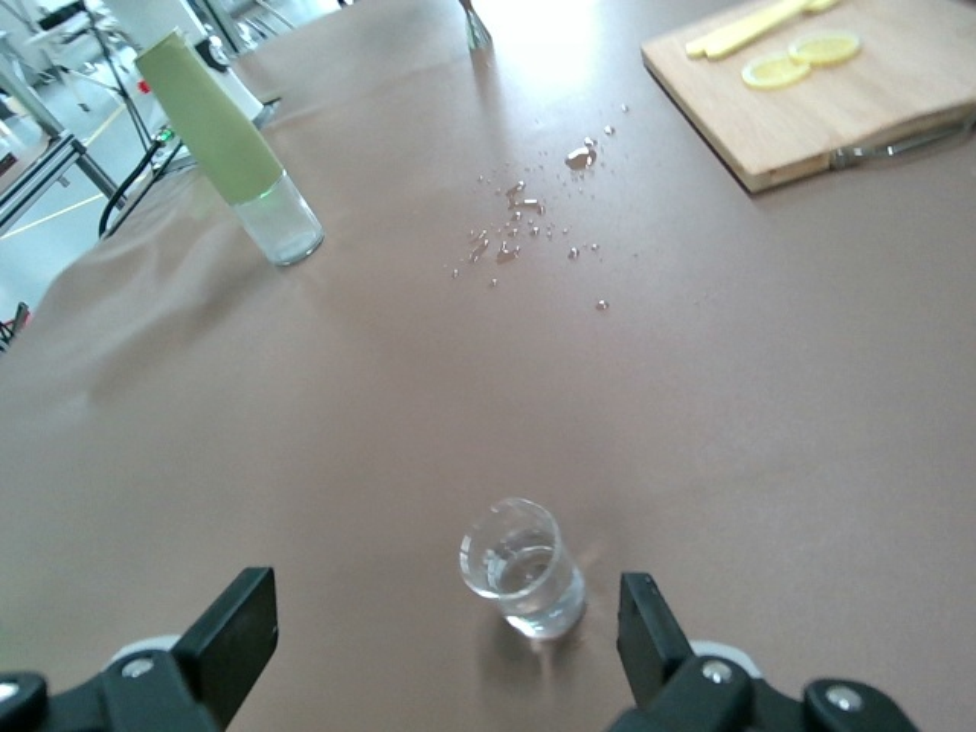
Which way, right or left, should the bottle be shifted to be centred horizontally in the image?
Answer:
right
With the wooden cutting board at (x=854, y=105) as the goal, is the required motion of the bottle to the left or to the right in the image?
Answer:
right
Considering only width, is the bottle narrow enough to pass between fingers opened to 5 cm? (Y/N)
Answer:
N
